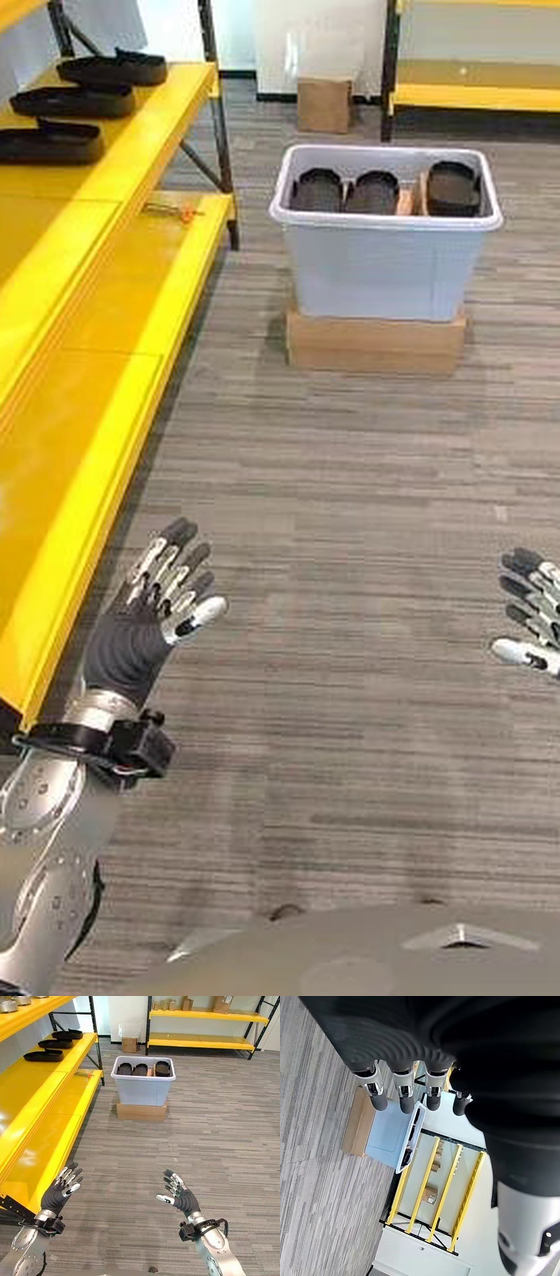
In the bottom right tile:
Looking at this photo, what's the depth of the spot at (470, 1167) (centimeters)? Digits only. 225.0
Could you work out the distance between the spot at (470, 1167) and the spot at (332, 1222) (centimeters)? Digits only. 163.9
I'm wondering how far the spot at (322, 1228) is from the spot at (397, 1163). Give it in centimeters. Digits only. 61.8
